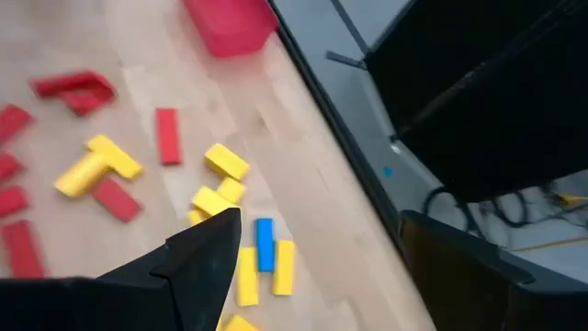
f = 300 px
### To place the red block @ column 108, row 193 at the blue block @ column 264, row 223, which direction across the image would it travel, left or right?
right

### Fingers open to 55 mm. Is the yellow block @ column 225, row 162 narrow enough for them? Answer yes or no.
yes

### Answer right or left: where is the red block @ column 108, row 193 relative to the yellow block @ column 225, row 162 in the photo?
left

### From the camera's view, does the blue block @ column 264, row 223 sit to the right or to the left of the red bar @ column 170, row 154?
right

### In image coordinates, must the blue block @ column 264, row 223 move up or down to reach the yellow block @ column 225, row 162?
up

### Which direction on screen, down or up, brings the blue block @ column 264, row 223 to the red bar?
up

